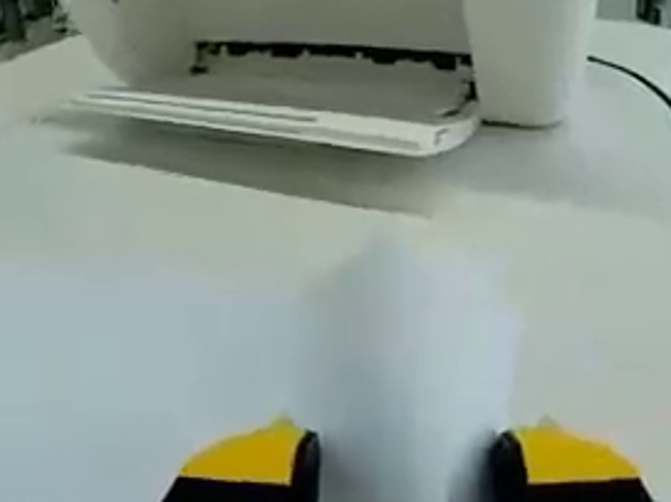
If I'm looking through this camera, how far away is the spot at pixel x=528, y=241? Measure in m. A rough figure will do. Number only. -> 0.21
Estimate how far from the lens the spot at pixel x=273, y=342 is. Measure in m. A rough figure will do. Number only. -> 0.17
depth from camera for the spot at pixel x=23, y=216
Measure in m. A rough figure will do. Number only. -> 0.26
